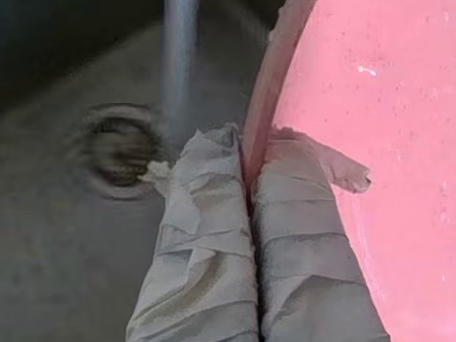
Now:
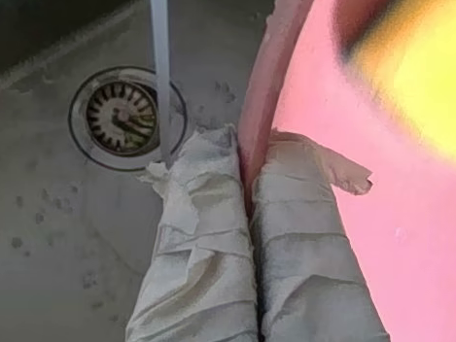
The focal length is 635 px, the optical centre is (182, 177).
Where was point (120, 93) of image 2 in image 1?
[115, 128]
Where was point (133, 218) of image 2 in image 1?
[132, 244]
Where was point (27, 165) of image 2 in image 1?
[32, 198]
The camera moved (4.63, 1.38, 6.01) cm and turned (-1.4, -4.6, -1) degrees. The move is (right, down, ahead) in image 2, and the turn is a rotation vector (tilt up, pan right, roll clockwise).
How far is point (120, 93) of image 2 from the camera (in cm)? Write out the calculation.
Match in image 1: (115, 128)
Lens distortion: small
Without the rotation = (115, 128) rotated by (1.4, 4.6, 1) degrees = (167, 112)
Parallax in x = 167 − 120 = 47 px
Pixels from centre = 167 − 182 = -15 px
Depth = (focal length × move right − pixels from centre × move ahead) ÷ parallax = (635 × 4.63 − (-15) × 6.01) ÷ 47 = (2940.05 − (-90.15)) ÷ 47 = 3030.2 ÷ 47 = 64.5 cm
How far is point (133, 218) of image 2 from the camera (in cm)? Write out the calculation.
Match in image 1: (132, 244)
Lens distortion: small
Without the rotation = (132, 244) rotated by (1.4, 4.6, 1) degrees = (182, 228)
Parallax in x = 182 − 133 = 49 px
Pixels from centre = 182 − 182 = 0 px
Depth = (focal length × move right − pixels from centre × move ahead) ÷ parallax = (635 × 4.63 − 0 × 6.01) ÷ 49 = (2940.05 − 0) ÷ 49 = 2940.05 ÷ 49 = 60.0 cm
